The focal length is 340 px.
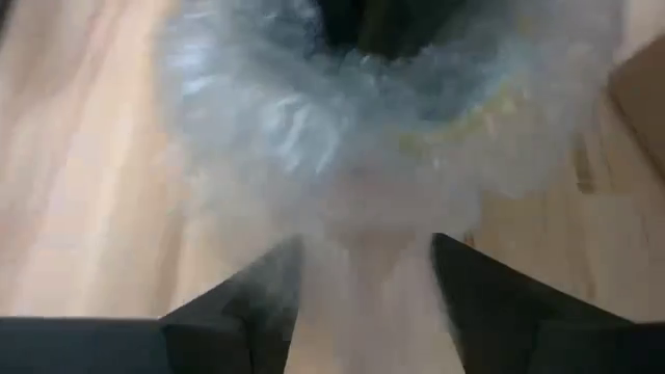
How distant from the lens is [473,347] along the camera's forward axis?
0.258 ft

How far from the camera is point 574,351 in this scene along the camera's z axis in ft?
0.164

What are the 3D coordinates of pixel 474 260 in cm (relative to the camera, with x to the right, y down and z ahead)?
(3.5, 1.8, 8.2)

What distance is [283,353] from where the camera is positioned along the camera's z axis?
80 mm

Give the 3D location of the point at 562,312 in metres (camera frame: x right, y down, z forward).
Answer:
(0.040, 0.022, 0.059)

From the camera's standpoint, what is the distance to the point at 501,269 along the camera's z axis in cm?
7.7

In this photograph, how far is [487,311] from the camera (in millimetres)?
72

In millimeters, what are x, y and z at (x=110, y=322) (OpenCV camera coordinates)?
(-23, 14, 35)

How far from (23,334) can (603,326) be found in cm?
7.2

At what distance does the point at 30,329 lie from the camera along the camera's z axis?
3.4 centimetres

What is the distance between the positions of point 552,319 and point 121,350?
0.063 m

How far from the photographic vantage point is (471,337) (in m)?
0.080

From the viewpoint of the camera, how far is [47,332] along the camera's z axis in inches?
1.36

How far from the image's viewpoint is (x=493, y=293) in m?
0.070

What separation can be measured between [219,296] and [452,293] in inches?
2.31
